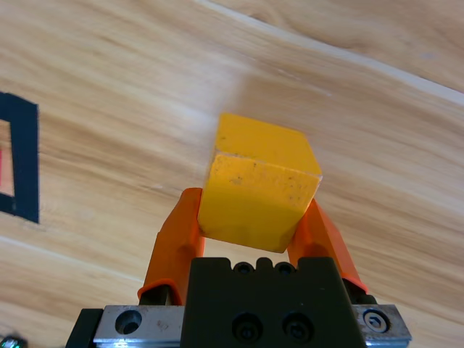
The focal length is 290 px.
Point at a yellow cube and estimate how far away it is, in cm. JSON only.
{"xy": [259, 190], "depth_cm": 10.9}
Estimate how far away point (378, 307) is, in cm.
8.1
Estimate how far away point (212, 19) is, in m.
0.147
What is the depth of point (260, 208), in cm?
11.4
